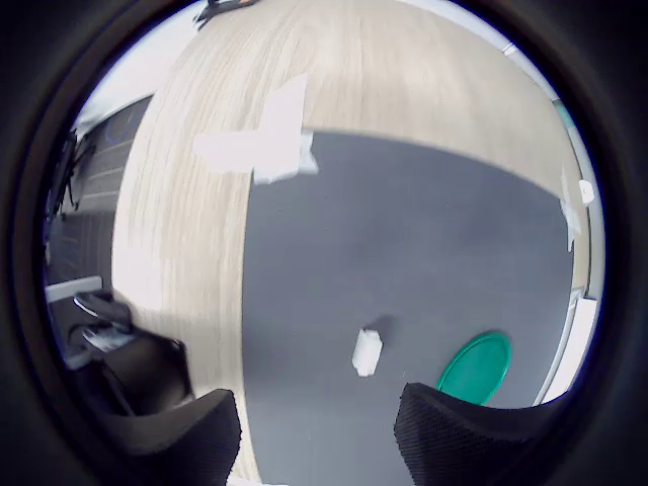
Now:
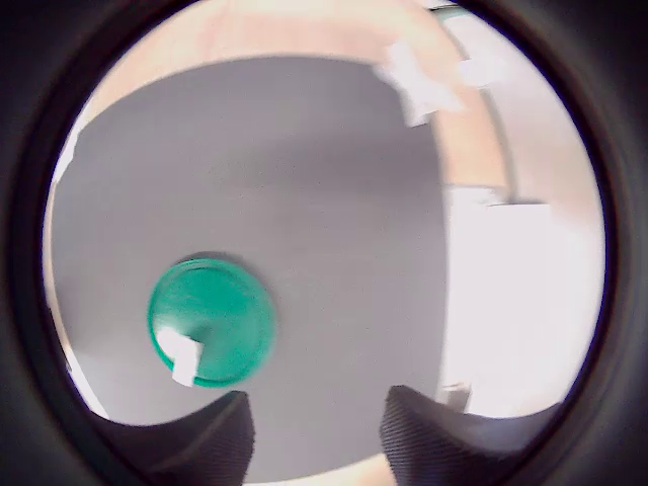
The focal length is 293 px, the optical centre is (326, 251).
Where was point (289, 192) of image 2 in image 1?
[528, 297]
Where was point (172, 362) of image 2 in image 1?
hidden
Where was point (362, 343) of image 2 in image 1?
[517, 384]
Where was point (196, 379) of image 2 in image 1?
hidden
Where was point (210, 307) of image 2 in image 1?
[477, 366]
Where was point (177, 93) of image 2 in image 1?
[483, 192]
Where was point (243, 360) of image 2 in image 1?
[474, 397]
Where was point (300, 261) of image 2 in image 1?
[519, 338]
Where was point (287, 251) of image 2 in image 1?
[517, 332]
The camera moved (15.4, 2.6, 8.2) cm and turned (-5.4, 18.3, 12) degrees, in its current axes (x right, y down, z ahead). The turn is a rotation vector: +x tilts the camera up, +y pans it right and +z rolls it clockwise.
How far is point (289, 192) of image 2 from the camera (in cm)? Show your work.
Same point in image 1: (528, 297)
Lens distortion: too large to triangulate
Depth by eye ≈ 17.7 cm
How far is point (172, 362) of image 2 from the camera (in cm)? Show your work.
Same point in image 1: hidden, so can't triangulate
Depth by eye ≈ 14.8 cm
